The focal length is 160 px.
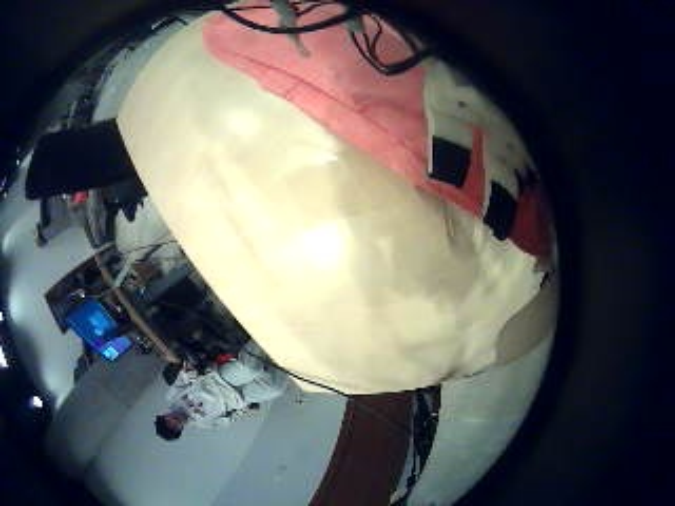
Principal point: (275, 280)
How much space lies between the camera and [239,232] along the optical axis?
0.161 metres

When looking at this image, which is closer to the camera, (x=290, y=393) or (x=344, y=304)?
(x=344, y=304)

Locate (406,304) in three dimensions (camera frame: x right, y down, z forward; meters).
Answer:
(0.127, 0.024, 0.125)

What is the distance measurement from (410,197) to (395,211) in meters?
0.016

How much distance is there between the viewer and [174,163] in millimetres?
141

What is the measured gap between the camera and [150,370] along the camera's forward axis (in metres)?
1.441

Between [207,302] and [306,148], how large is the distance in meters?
1.959

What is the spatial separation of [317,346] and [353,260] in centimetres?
14.3

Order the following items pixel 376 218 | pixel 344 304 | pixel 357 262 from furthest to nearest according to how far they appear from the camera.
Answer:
pixel 344 304 → pixel 357 262 → pixel 376 218

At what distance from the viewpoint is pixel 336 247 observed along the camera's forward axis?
12.8cm

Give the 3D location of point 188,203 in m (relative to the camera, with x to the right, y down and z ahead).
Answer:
(-0.106, -0.095, 0.166)

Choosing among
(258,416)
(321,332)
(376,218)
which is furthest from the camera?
(258,416)

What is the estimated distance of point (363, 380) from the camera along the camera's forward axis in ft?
0.725

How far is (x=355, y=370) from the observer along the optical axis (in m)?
0.212

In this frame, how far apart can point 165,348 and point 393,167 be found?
0.962 metres

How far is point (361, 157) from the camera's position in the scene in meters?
0.082

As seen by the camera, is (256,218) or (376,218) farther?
(256,218)

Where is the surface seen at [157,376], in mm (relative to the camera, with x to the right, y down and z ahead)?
(-1454, 1178, 1444)

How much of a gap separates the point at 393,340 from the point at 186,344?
6.413 ft

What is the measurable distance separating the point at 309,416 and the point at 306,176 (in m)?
1.779

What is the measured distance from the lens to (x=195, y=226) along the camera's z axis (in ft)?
0.599

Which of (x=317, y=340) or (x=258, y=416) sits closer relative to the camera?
(x=317, y=340)

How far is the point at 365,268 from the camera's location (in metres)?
0.126
